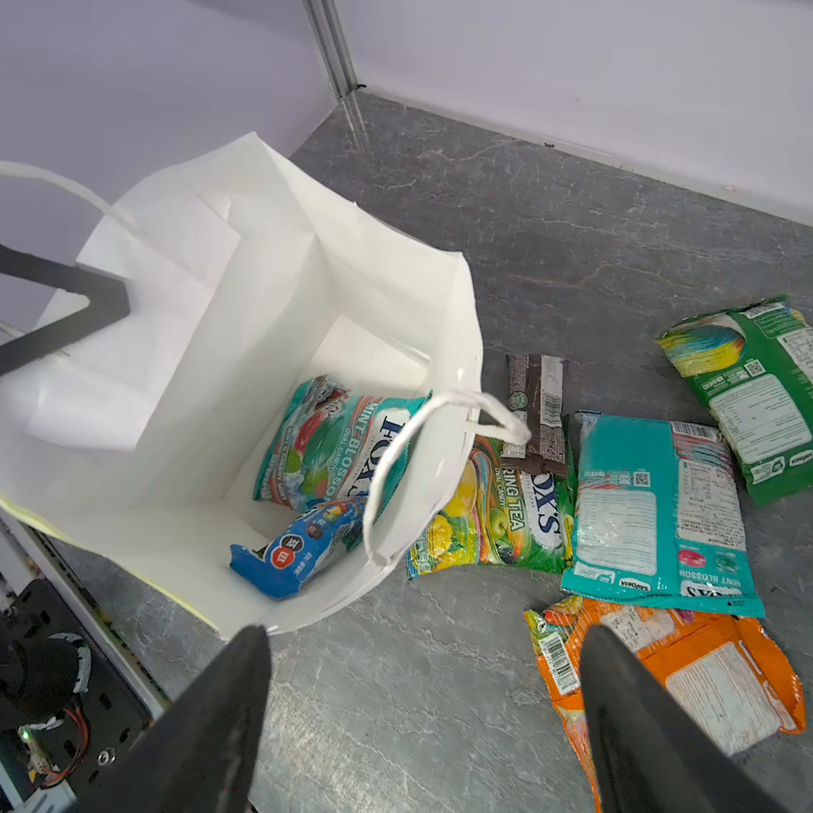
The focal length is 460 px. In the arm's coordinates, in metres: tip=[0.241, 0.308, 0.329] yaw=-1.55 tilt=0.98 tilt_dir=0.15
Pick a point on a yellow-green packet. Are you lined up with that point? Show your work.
Yellow-green packet: at (498, 513)
Spot straight below the gripper: (496, 654)
Offset right in the picture ≈ 0.012 m
Offset up in the picture ≈ 0.096 m
Picture right, in the arm's axes = (cos(yaw), sin(yaw)) = (cos(-1.55), sin(-1.55)) = (0.021, -1.000)
Picture up, in the arm's axes = (-sin(yaw), cos(yaw)) = (1.000, 0.021)
Move = offset right * picture right + offset up * picture up = 0.012 * (0.021, -1.000) + 0.096 * (1.000, 0.021) = (0.096, -0.010) m
Target = tip + move = (0.241, 0.308) + (0.096, -0.010) = (0.337, 0.298) m
Length of the move = sqrt(0.096^2 + (-0.010)^2) = 0.097 m
Lined up (within 0.02 m)? 0.097 >= 0.02, so no
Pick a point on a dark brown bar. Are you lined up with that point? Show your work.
Dark brown bar: at (536, 408)
Spot straight below the gripper: (496, 654)
Offset right in the picture ≈ 0.055 m
Offset up in the picture ≈ 0.185 m
Picture right, in the arm's axes = (cos(yaw), sin(yaw)) = (cos(-1.55), sin(-1.55)) = (0.021, -1.000)
Picture up, in the arm's axes = (-sin(yaw), cos(yaw)) = (1.000, 0.021)
Move = offset right * picture right + offset up * picture up = 0.055 * (0.021, -1.000) + 0.185 * (1.000, 0.021) = (0.186, -0.051) m
Target = tip + move = (0.241, 0.308) + (0.186, -0.051) = (0.427, 0.257) m
Length of the move = sqrt(0.186^2 + (-0.051)^2) = 0.193 m
Lined up (within 0.02 m)? 0.193 >= 0.02, so no
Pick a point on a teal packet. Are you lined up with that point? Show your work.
Teal packet: at (660, 507)
Spot straight below the gripper: (496, 654)
Offset right in the picture ≈ 0.137 m
Offset up in the picture ≈ 0.093 m
Picture right, in the arm's axes = (cos(yaw), sin(yaw)) = (cos(-1.55), sin(-1.55)) = (0.021, -1.000)
Picture up, in the arm's axes = (-sin(yaw), cos(yaw)) = (1.000, 0.021)
Move = offset right * picture right + offset up * picture up = 0.137 * (0.021, -1.000) + 0.093 * (1.000, 0.021) = (0.096, -0.135) m
Target = tip + move = (0.241, 0.308) + (0.096, -0.135) = (0.337, 0.173) m
Length of the move = sqrt(0.096^2 + (-0.135)^2) = 0.166 m
Lined up (within 0.02 m)? 0.166 >= 0.02, so no
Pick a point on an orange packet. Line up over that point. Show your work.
Orange packet: at (681, 676)
Spot straight below the gripper: (496, 654)
Offset right in the picture ≈ 0.127 m
Offset up in the picture ≈ -0.014 m
Picture right, in the arm's axes = (cos(yaw), sin(yaw)) = (cos(-1.55), sin(-1.55)) = (0.021, -1.000)
Picture up, in the arm's axes = (-sin(yaw), cos(yaw)) = (1.000, 0.021)
Move = offset right * picture right + offset up * picture up = 0.127 * (0.021, -1.000) + (-0.014) * (1.000, 0.021) = (-0.011, -0.127) m
Target = tip + move = (0.241, 0.308) + (-0.011, -0.127) = (0.230, 0.181) m
Length of the move = sqrt((-0.011)^2 + (-0.127)^2) = 0.127 m
Lined up to begin with (within 0.02 m)? 0.127 >= 0.02, so no
